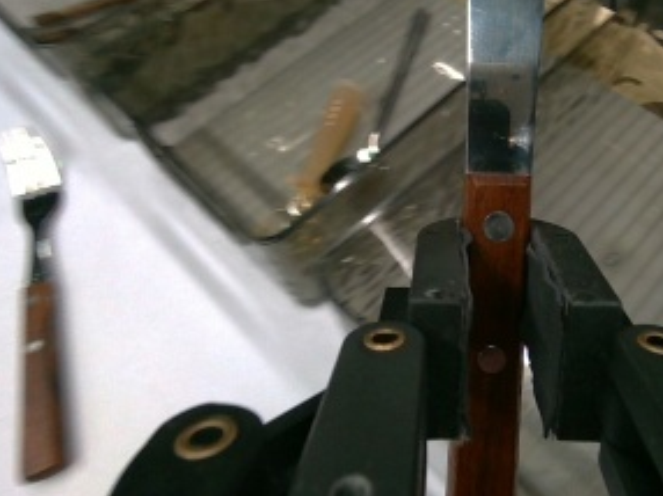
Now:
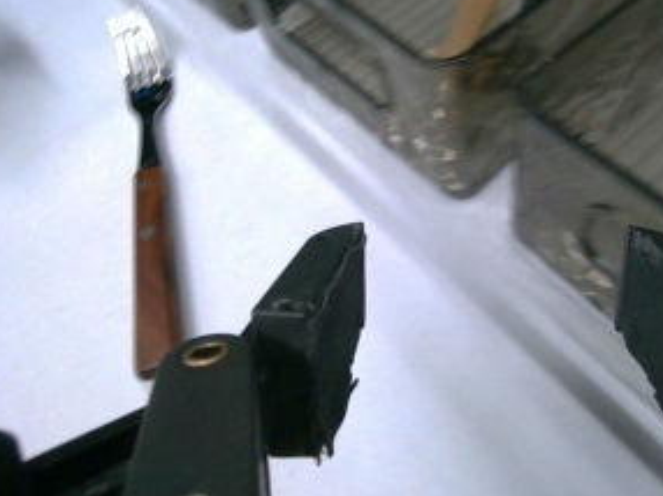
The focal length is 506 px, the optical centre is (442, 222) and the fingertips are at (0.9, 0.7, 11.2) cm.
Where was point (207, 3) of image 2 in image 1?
[97, 111]
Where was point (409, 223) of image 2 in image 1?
[269, 330]
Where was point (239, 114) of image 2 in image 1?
[125, 225]
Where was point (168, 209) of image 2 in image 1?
[55, 321]
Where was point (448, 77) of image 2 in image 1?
[272, 249]
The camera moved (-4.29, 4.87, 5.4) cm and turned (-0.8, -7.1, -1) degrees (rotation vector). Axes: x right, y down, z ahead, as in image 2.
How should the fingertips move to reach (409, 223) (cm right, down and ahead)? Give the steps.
Same point in image 1: (269, 330)
Lens distortion: small
With the camera's turn undone = (269, 330) rotated by (0.8, 7.1, 1) degrees = (335, 317)
Shift in y = 317 - 223 = 94 px
Pixels from centre = 317 - 222 = 95 px
Depth = (focal length * move down - pixels from centre * move ahead) / shift = (506 * 4.87 - 95 * 5.4) / 94 = (2464.22 - 513) / 94 = 1951.22 / 94 = 20.8 cm
Right of the camera = (x - centre x) * depth / focal length = (409 - 442) * 20.8 / 506 = -1.4 cm
Down from the camera = (y - centre y) * depth / focal length = (223 - 222) * 20.8 / 506 = 0.0 cm
From the fingertips = (right, down, depth) - fingertips = (-1.4, 0.0, 20.8) - (0.9, 0.7, 11.2) = (-2.3, -0.7, 9.6) cm
Between the fingers? no
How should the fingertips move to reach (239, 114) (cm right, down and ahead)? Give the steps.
Same point in image 1: (125, 225)
Lens distortion: small
With the camera's turn undone = (125, 225) rotated by (0.8, 7.1, 1) degrees = (206, 213)
Shift in y = 213 - 114 = 99 px
Pixels from centre = 213 - 222 = -9 px
Depth = (focal length * move down - pixels from centre * move ahead) / shift = (506 * 4.87 - (-9) * 5.4) / 99 = (2464.22 - (-48.6)) / 99 = 2512.82 / 99 = 25.4 cm
Right of the camera = (x - centre x) * depth / focal length = (239 - 442) * 25.4 / 506 = -10.2 cm
Down from the camera = (y - centre y) * depth / focal length = (114 - 222) * 25.4 / 506 = -5.4 cm
From the fingertips = (right, down, depth) - fingertips = (-10.2, -5.4, 25.4) - (0.9, 0.7, 11.2) = (-11.1, -6.1, 14.2) cm
Between the fingers? no
